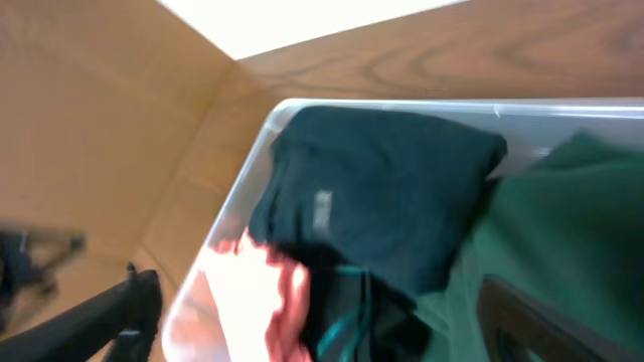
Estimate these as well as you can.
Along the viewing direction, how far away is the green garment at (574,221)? Roughly 14.7 cm.
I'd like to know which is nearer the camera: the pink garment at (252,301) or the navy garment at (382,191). Going with the navy garment.
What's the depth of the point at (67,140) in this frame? It's roughly 69.7 cm from the lens.
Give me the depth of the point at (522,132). Approximately 18.9 cm.
